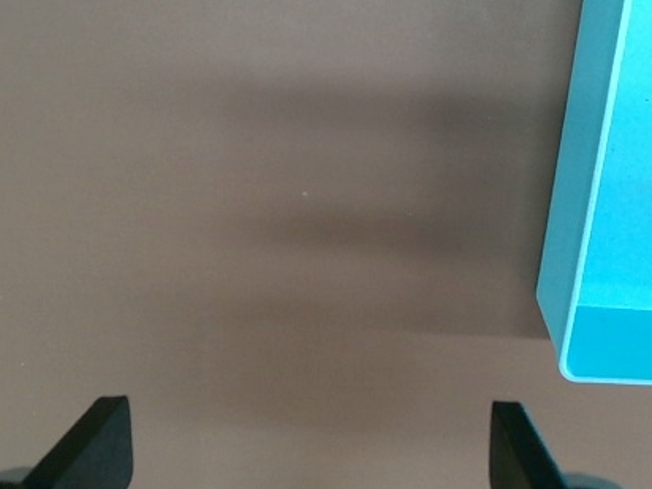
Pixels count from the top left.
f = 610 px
Work out how far the point at (272, 94) is from the camera's viewpoint. Answer in a sentence.
Answer:
Looking through the camera, the point at (272, 94) is about 468 mm away.
How far from the point at (121, 255) is the box at (606, 128)? Answer in a sentence.
Answer:
The box at (606, 128) and the point at (121, 255) are 389 mm apart.
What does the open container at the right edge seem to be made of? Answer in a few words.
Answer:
Probably plastic
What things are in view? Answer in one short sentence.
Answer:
Part of a blue open box and two dark gripper fingers are in view over a plain brownish surface.
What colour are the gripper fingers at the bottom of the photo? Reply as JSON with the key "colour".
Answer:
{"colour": "black"}
Can you tell how far the point at (121, 255) is from the camera? Tell me briefly.
Answer:
The point at (121, 255) is at a depth of 524 mm.
depth from camera for the box at (606, 128)
Answer in a sentence.
Answer:
The distance between the lens and the box at (606, 128) is 369 mm.
